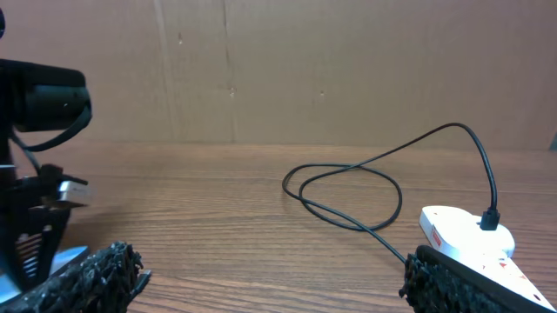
Which of the spot at column 278, row 245 and the spot at column 184, row 136 is at the greater distance from the camera? Answer in a sentence.
The spot at column 184, row 136 is further away.
Camera distance of the spot at column 530, row 186? In centimeters, please. Answer in a sentence.
The camera is 45.7 cm from the spot at column 530, row 186.
What's the extra depth of the spot at column 183, row 140 beyond the spot at column 414, row 89? In centimeters, please. Tell me briefly.
10.6 cm more distance.
Roughly how far is the spot at column 414, row 89 from the spot at column 530, row 186 in the actual scene? In centimeters, please. Tell me briefly.
25.2 cm
Please report the distance between the lens and the spot at column 124, row 56. In centimeters, please. Answer in a sentence.
It's about 59.9 cm away.
